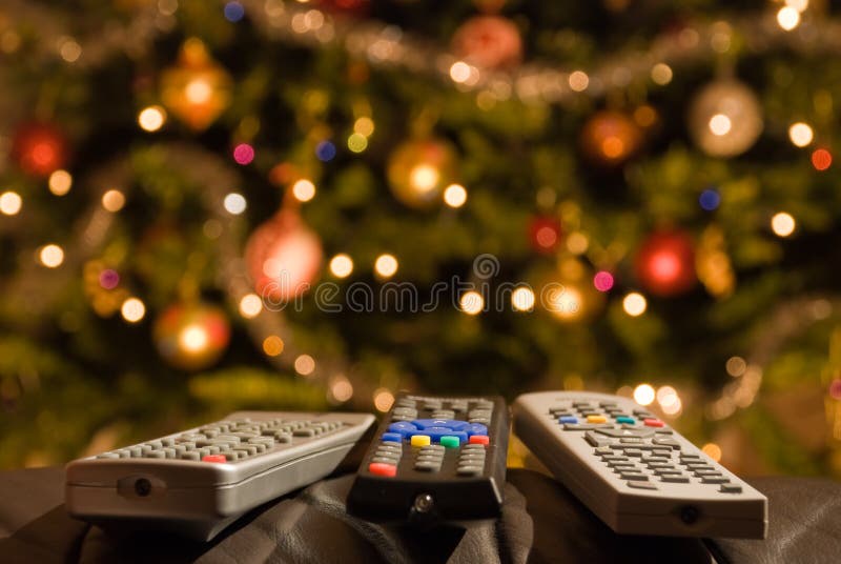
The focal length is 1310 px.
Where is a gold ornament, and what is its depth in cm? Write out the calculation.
Position in the image: (196, 86)
Edges: (191, 38), (200, 131)
Span in the image = √((200 - 191)² + (131 - 38)²) = 93 px
Physical span ≈ 7.5 cm
Distance = focal length · physical span / span in the image = 1310 · 7.5 / 93 = 105.6 cm
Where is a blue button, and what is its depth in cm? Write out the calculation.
Position in the image: (440, 423)
Edges: (412, 422), (468, 424)
Span in the image = √((468 - 412)² + (424 - 422)²) = 56 px
Physical span ≈ 2.3 cm
Distance = focal length · physical span / span in the image = 1310 · 2.3 / 56 = 53.8 cm
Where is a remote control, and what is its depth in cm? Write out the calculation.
Position in the image: (210, 470)
Edges: (67, 506), (372, 422)
Span in the image = √((372 - 67)² + (506 - 422)²) = 316 px
Physical span ≈ 11.1 cm
Distance = focal length · physical span / span in the image = 1310 · 11.1 / 316 = 46.0 cm
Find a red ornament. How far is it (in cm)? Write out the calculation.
Position in the image: (283, 257)
Edges: (277, 300), (290, 212)
Span in the image = √((290 - 277)² + (300 - 212)²) = 89 px
Physical span ≈ 7.0 cm
Distance = focal length · physical span / span in the image = 1310 · 7.0 / 89 = 103.0 cm
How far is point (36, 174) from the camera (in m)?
1.098
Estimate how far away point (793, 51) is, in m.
1.081
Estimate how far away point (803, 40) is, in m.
1.050
